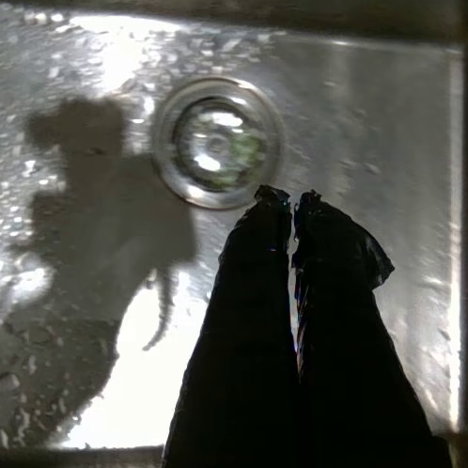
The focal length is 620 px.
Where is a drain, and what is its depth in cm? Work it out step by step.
Pixel: (214, 125)
Edge pixels: (217, 78), (217, 208)
Apparent size = 208 − 78 = 130 px
Physical size ≈ 11.8 cm
Depth = focal length × physical size / apparent size = 620 × 11.8 / 130 = 56.3 cm
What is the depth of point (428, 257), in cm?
58.8
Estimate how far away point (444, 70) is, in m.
0.57
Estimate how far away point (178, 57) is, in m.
0.55
